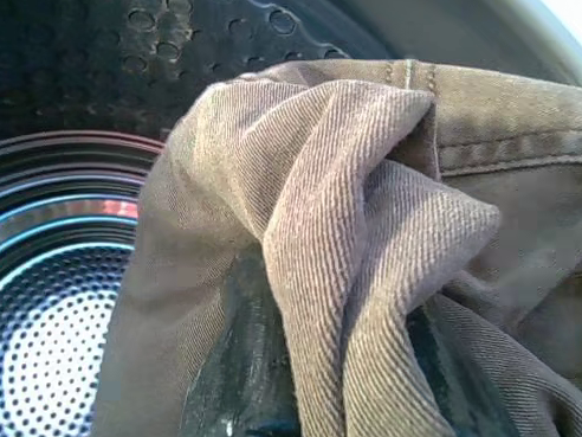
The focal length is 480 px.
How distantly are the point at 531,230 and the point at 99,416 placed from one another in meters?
0.111

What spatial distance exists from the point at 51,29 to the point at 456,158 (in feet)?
1.355

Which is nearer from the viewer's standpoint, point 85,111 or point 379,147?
point 379,147

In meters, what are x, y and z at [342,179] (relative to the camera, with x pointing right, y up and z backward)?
(0.007, 0.005, -0.062)

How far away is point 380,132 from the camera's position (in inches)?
2.66

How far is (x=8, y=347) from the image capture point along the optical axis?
55.1 cm

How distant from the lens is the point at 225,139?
8.3 centimetres

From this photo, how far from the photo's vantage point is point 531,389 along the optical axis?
80mm

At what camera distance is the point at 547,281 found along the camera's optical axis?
9.8 centimetres

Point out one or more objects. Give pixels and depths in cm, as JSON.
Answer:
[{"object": "trousers", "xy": [367, 255], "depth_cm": 6.2}, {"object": "perforated drum", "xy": [24, 384], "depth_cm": 54.5}]

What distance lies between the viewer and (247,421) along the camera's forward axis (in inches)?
2.22

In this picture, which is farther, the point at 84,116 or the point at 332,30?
the point at 84,116

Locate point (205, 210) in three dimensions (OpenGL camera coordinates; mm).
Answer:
(-18, 2, -100)

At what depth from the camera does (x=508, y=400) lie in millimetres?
79

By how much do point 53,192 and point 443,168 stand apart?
59.2 cm

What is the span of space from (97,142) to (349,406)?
58.7 cm

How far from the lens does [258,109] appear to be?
83 mm

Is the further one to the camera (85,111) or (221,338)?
(85,111)
